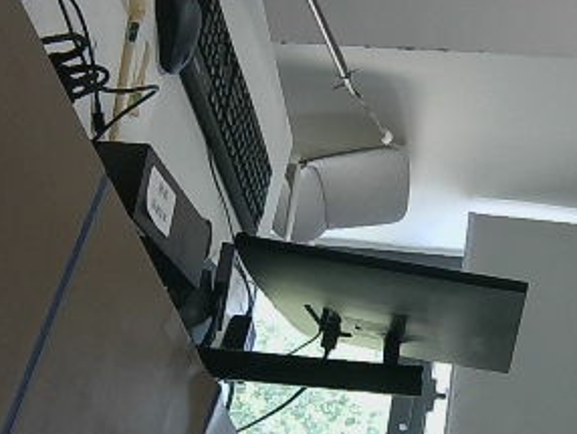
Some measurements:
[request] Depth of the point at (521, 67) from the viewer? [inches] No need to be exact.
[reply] 91 in
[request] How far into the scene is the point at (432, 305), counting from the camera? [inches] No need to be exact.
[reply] 41 in
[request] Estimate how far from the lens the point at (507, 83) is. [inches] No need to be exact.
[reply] 94 in
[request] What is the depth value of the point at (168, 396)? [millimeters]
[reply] 949 mm
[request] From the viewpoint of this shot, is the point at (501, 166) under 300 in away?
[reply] yep
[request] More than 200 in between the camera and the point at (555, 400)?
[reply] nope
